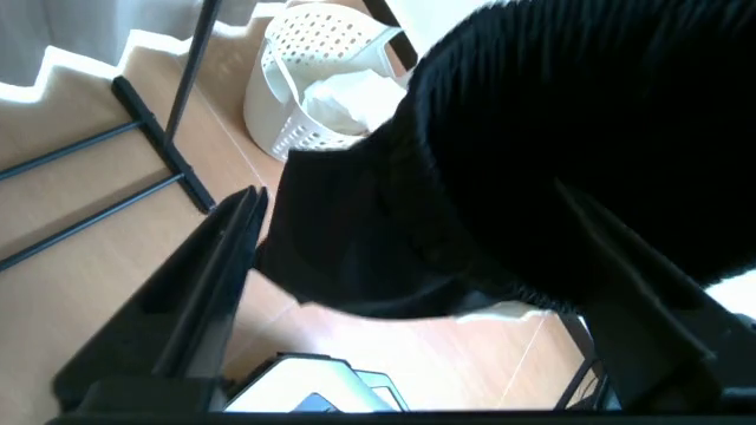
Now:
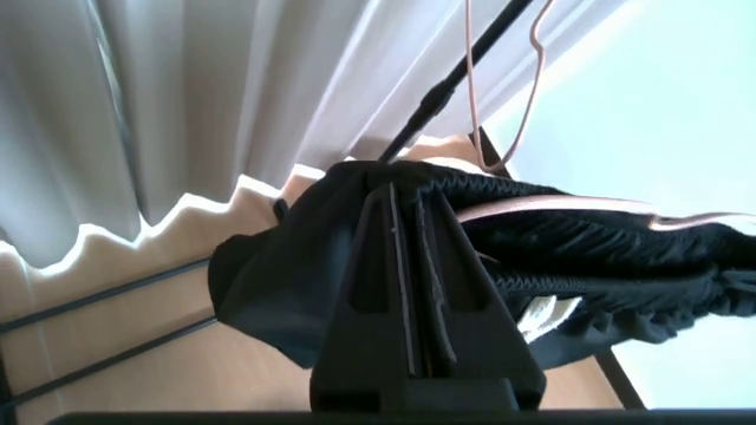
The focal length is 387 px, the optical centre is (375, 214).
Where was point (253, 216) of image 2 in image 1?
[82, 102]
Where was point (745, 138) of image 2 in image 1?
out of view
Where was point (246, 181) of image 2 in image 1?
[58, 56]
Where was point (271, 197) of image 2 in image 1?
[105, 77]
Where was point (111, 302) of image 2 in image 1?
out of view
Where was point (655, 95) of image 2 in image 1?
out of view
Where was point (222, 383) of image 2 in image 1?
[91, 308]
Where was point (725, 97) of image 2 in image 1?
out of view
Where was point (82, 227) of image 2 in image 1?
out of view
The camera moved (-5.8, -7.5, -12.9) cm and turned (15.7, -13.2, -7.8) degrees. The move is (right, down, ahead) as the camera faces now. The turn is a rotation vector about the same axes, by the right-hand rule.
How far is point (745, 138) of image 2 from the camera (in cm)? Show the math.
In image 1: out of view, so can't triangulate
Depth by eye ≈ 106.1 cm
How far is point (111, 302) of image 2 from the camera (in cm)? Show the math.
In image 1: out of view, so can't triangulate
Depth by eye ≈ 97.3 cm
